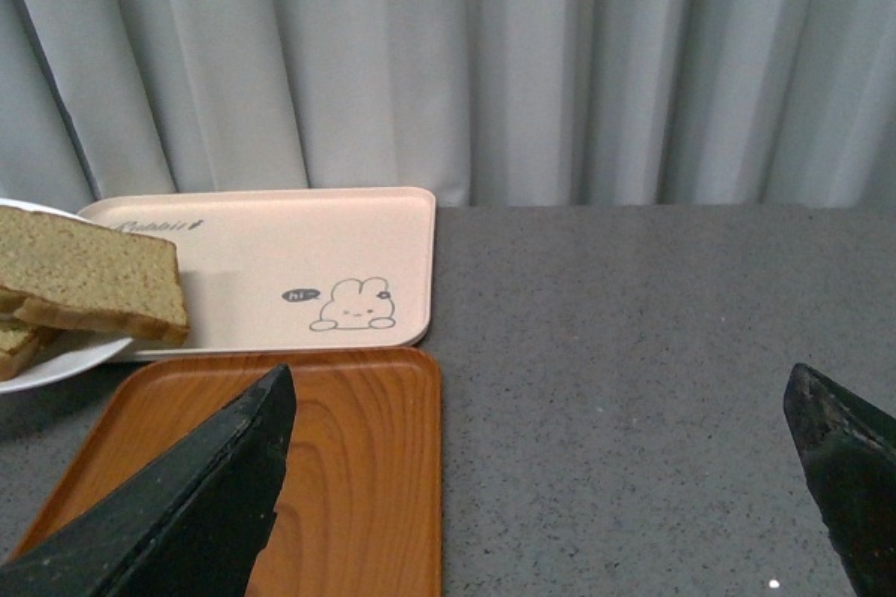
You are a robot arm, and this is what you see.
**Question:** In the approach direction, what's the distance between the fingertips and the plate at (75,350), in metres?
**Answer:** 0.248 metres

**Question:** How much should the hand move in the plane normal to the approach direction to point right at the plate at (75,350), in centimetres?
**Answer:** 29.5 centimetres to the left and 20.5 centimetres down

